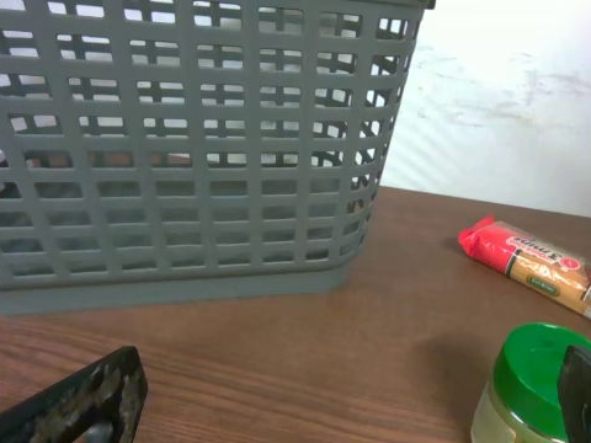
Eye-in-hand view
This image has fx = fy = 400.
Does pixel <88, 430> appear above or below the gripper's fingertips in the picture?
below

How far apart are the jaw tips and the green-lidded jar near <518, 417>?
165 millimeters

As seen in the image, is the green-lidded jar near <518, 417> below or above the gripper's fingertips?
below

